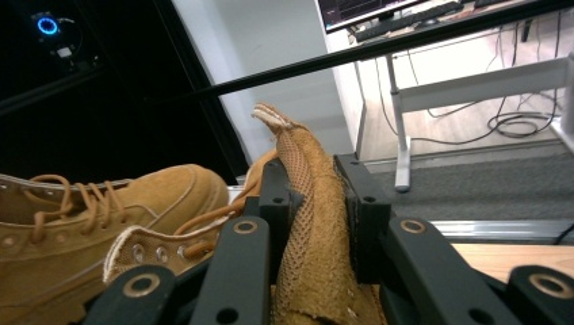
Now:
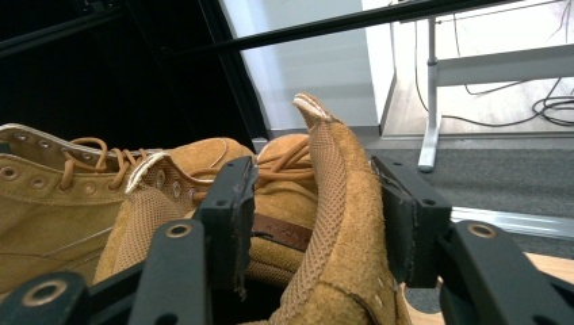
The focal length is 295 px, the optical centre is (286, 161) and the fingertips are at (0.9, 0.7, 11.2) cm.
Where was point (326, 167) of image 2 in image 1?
[293, 176]
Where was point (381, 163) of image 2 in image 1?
[340, 163]
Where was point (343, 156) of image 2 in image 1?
[308, 161]
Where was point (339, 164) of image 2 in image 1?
[305, 171]
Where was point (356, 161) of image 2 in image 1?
[322, 167]
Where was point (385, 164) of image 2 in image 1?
[342, 163]
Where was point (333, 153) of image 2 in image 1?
[298, 160]
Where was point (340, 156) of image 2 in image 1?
[305, 162]
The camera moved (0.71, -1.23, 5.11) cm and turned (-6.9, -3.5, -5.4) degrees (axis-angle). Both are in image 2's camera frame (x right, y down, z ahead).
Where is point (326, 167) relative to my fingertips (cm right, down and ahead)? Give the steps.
Same point in image 1: (293, 176)
Lens distortion: small
Without the rotation = (293, 176) rotated by (6.9, 3.5, 5.4) degrees = (311, 142)
Parallax in y = 142 - 167 = -25 px
Pixels from centre = 142 - 161 = -19 px
Depth = (focal length × move down - pixels from centre × move ahead) / parallax = (295 × (-1.23) - (-19) × 5.11) / (-25) = (-362.85 - (-97.09)) / (-25) = -265.76 / (-25) = 10.6 cm
Right of the camera = (x - centre x) × depth / focal length = (326 - 286) × 10.6 / 295 = 1.4 cm
Down from the camera = (y - centre y) × depth / focal length = (167 - 161) × 10.6 / 295 = 0.2 cm
Offset = (right, down, depth) - fingertips = (1.4, 0.2, 10.6) - (0.9, 0.7, 11.2) = (0.5, -0.5, -0.6) cm
Between the fingers? yes
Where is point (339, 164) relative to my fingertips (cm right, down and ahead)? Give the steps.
Same point in image 1: (305, 171)
Lens distortion: small
Without the rotation = (305, 171) rotated by (6.9, 3.5, 5.4) degrees = (324, 138)
Parallax in y = 138 - 164 = -26 px
Pixels from centre = 138 - 161 = -23 px
Depth = (focal length × move down - pixels from centre × move ahead) / parallax = (295 × (-1.23) - (-23) × 5.11) / (-26) = (-362.85 - (-117.53)) / (-26) = -245.32 / (-26) = 9.4 cm
Right of the camera = (x - centre x) × depth / focal length = (339 - 286) × 9.4 / 295 = 1.7 cm
Down from the camera = (y - centre y) × depth / focal length = (164 - 161) × 9.4 / 295 = 0.1 cm
Offset = (right, down, depth) - fingertips = (1.7, 0.1, 9.4) - (0.9, 0.7, 11.2) = (0.8, -0.6, -1.8) cm
Between the fingers? maybe
